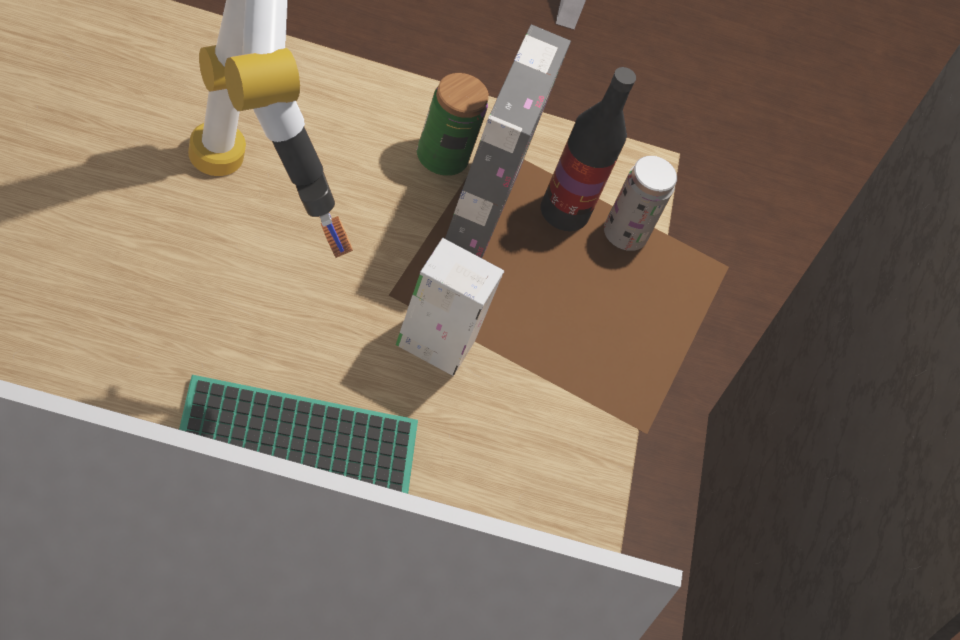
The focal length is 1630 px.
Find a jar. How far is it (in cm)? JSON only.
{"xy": [452, 124], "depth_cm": 231.2}
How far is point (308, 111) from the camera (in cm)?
242.1
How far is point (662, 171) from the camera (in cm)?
231.5
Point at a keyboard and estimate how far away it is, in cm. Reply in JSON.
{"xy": [304, 430], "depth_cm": 210.2}
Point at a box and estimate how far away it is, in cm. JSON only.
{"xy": [448, 306], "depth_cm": 211.3}
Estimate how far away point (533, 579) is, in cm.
186.5
